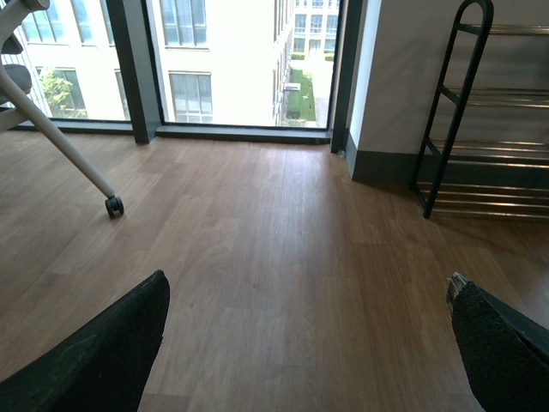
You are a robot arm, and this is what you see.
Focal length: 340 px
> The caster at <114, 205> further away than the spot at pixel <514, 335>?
Yes
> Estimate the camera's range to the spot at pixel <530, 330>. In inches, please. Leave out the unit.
2.9
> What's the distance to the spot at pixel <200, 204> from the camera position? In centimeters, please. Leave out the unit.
105.5
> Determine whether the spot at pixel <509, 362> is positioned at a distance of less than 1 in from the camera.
No
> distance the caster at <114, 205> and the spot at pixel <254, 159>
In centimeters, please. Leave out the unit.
56.8
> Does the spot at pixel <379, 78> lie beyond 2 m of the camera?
No
